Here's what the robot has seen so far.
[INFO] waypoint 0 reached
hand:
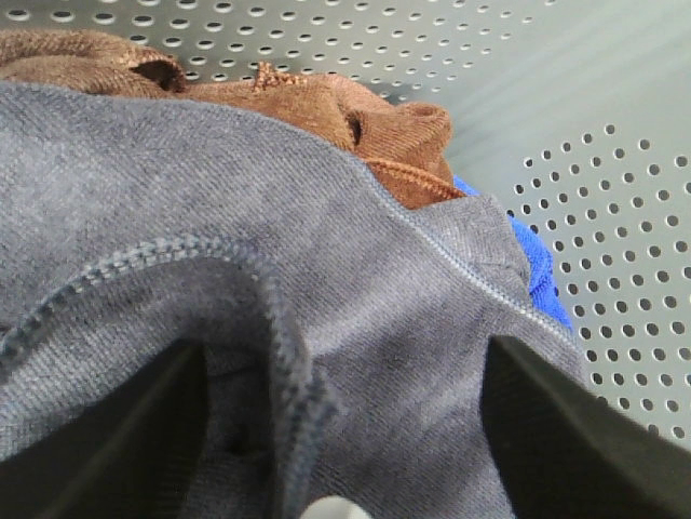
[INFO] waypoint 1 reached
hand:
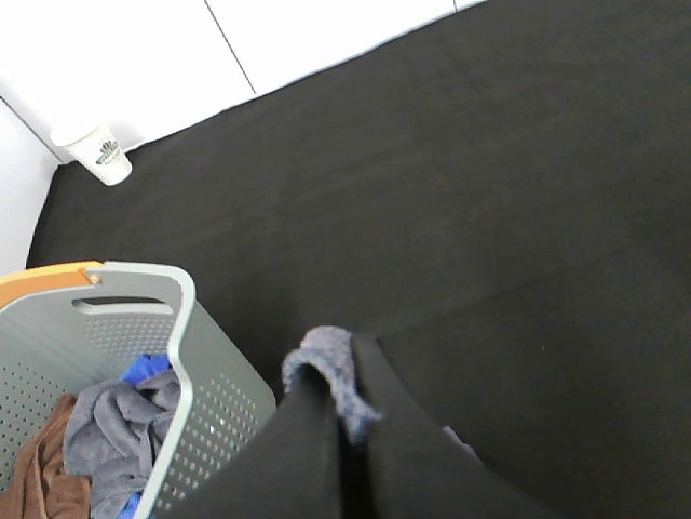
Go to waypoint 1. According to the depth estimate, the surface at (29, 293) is 51.7 centimeters from the camera.
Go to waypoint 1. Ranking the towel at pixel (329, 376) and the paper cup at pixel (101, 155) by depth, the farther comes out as the paper cup.
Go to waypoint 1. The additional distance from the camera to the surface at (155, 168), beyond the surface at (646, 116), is 31.2 centimeters.
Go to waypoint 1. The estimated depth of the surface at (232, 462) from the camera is 7.2 centimeters.
